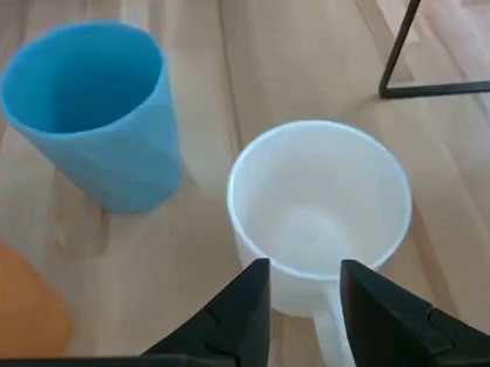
Q1. In the real world, how wide is the blue mug seen at column 93, row 111?
A1. 7.8 centimeters.

Q2. In the real world, how long is the blue mug seen at column 93, row 111?
A2. 11.3 centimeters.

Q3. How far from the camera would you say the blue mug seen at column 93, row 111 is?
A3. 25.8 centimeters.

